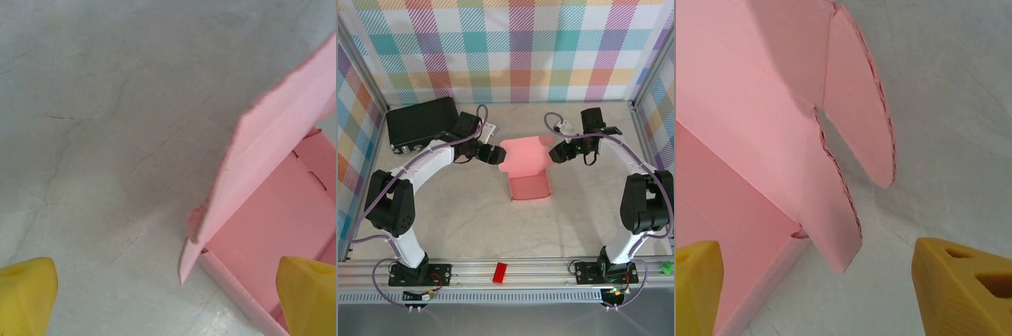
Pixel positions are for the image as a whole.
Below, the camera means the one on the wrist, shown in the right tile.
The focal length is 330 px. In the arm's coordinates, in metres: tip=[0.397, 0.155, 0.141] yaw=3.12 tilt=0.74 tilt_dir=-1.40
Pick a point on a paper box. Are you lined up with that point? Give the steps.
Paper box: at (713, 98)
Spot straight below the gripper: (850, 239)
Error right in the picture ~ -0.052 m
Error up in the picture ~ 0.066 m
Picture right, in the arm's axes = (cos(yaw), sin(yaw)) = (cos(3.12), sin(3.12)) = (-1.000, 0.022)
Picture up, in the arm's axes = (-sin(yaw), cos(yaw)) = (-0.022, -1.000)
Move = error right * picture right + error up * picture up = -0.052 * (-1.000, 0.022) + 0.066 * (-0.022, -1.000) = (0.051, -0.067) m
New position = tip + move = (0.397, 0.155) + (0.051, -0.067) = (0.448, 0.088) m
Distance to move = sqrt(0.051**2 + (-0.067)**2) = 0.084 m
Lined up (within 0.02 m)? 0.084 >= 0.02, so no
